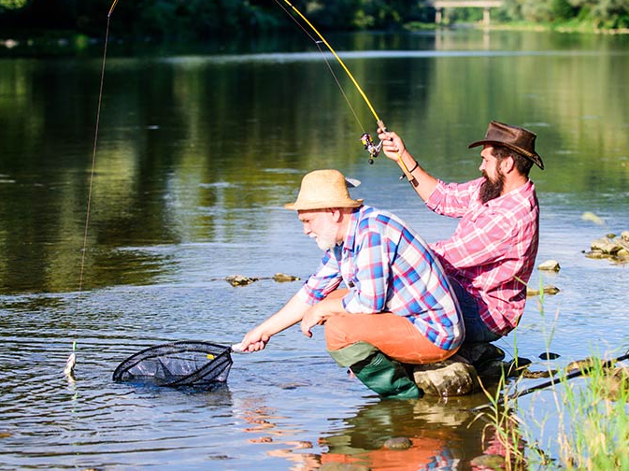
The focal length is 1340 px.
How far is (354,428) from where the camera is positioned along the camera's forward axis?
263 inches

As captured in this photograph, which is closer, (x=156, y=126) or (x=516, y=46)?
(x=156, y=126)

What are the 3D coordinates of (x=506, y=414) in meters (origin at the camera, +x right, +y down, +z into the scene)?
(0.85, 0.80, 5.93)

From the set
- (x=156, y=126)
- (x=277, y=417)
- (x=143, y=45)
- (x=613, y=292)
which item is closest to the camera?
(x=277, y=417)

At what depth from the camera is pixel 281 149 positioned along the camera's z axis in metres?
19.8

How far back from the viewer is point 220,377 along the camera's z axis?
7406 mm

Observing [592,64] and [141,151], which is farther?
[592,64]

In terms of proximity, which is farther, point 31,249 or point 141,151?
point 141,151

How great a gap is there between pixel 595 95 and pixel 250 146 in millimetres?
12973

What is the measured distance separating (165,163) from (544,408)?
1180 cm

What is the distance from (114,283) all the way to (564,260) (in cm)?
361

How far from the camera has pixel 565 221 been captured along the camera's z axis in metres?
12.8

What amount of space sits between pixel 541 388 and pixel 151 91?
26699mm

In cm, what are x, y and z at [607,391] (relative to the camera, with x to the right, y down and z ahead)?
(111, 59, 504)

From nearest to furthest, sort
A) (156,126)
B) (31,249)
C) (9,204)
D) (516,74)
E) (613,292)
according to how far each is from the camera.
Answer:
(613,292)
(31,249)
(9,204)
(156,126)
(516,74)

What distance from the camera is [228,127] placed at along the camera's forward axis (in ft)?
76.0

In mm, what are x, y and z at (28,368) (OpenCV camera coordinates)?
(-1639, 764, 7751)

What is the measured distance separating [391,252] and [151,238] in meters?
5.86

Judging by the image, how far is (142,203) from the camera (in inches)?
567

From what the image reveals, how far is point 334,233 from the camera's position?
6667 mm

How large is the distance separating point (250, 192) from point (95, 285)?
211 inches

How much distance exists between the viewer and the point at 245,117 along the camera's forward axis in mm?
25286

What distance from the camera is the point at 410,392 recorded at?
7.12 meters
